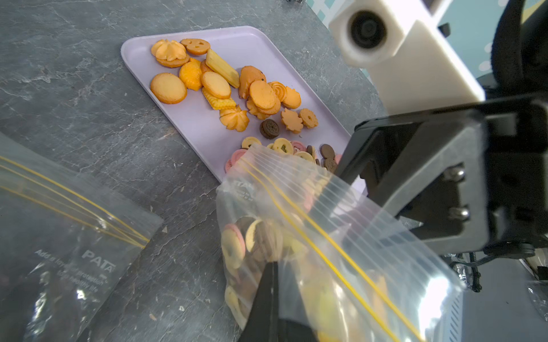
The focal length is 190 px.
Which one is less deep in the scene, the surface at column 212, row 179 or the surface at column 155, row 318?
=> the surface at column 155, row 318
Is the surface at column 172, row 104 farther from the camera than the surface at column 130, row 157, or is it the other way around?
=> the surface at column 172, row 104
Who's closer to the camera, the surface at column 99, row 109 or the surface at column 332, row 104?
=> the surface at column 99, row 109
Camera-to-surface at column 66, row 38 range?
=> 21.9 cm
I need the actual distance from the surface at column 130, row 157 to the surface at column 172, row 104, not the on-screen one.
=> 8.2 cm
